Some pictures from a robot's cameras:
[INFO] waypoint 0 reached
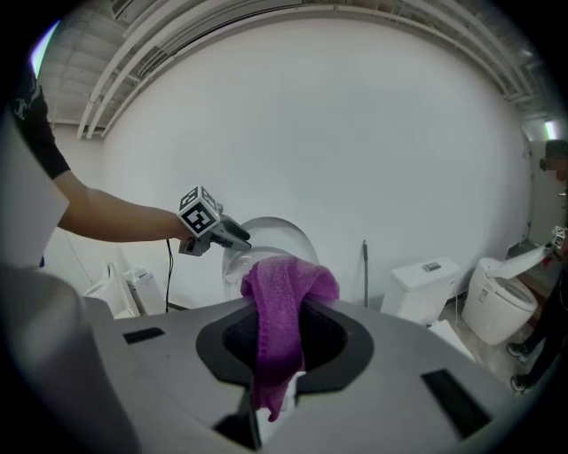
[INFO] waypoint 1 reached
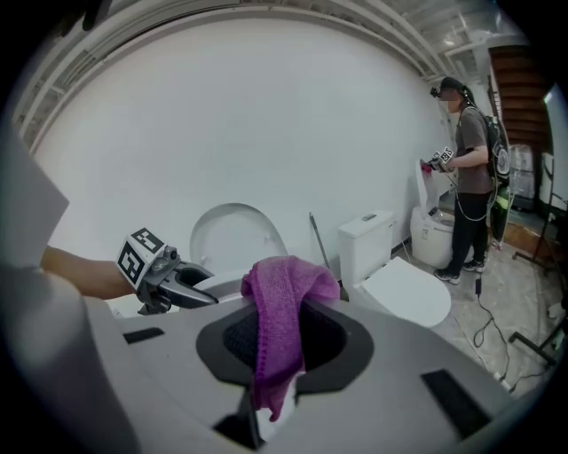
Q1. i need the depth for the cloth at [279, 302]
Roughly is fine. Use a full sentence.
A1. The cloth at [279, 302] lies at roughly 3 inches from the camera.

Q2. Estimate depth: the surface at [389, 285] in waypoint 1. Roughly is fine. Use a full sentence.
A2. The surface at [389, 285] in waypoint 1 lies at roughly 24 inches from the camera.

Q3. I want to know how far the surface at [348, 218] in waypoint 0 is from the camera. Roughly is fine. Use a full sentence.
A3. The surface at [348, 218] in waypoint 0 sits 28 inches from the camera.

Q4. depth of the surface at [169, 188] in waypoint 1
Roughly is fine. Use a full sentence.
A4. Relative to the camera, the surface at [169, 188] in waypoint 1 sits at a depth of 25 inches.

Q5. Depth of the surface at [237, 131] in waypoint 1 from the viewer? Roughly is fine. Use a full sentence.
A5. From the lens, the surface at [237, 131] in waypoint 1 is about 26 inches away.

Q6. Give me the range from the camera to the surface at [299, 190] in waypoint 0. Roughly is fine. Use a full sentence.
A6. The surface at [299, 190] in waypoint 0 appears at a camera distance of 28 inches.

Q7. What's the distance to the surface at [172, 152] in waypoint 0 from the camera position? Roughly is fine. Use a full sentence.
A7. The distance between the lens and the surface at [172, 152] in waypoint 0 is 30 inches.

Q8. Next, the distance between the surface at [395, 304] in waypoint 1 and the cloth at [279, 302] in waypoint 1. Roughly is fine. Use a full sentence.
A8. Taking depth into account, the surface at [395, 304] in waypoint 1 and the cloth at [279, 302] in waypoint 1 are 29 inches apart.

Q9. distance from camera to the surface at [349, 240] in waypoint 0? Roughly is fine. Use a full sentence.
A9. The estimated depth of the surface at [349, 240] in waypoint 0 from the camera is 29 inches.

